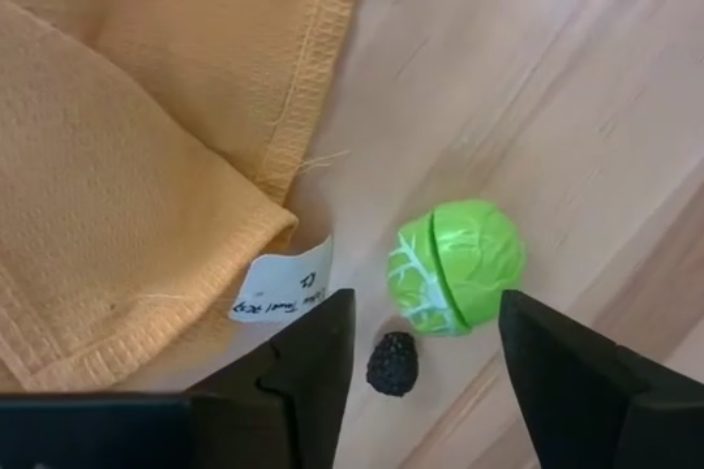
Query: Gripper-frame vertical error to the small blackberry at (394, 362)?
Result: down: 58 millimetres
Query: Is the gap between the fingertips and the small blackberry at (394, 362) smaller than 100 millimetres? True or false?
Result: true
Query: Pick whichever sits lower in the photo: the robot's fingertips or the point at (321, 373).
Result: the point at (321, 373)
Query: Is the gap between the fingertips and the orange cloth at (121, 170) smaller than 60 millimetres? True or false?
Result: false
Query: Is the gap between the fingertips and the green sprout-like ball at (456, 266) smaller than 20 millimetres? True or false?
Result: false
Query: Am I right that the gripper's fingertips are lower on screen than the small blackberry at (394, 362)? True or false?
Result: false
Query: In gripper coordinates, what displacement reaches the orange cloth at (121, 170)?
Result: left: 94 millimetres / up: 31 millimetres / forward: 30 millimetres
